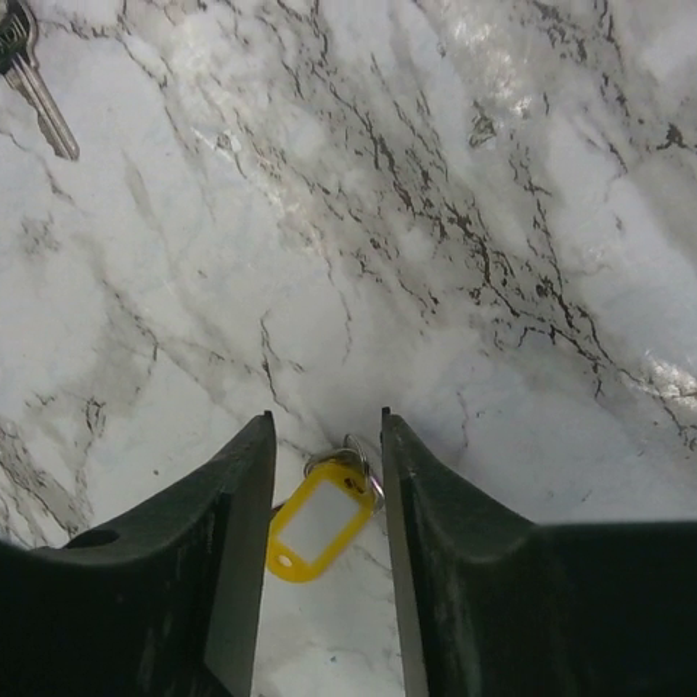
Would a robot that believes the yellow-tagged key at 328,508 is further left than the metal key at 3,51 in this view be mistaken?
A. no
B. yes
B
If this photo were printed on clear film and viewed from the front, would the yellow-tagged key at 328,508 be on the right or left of the metal key at 3,51?
A. right
B. left
A
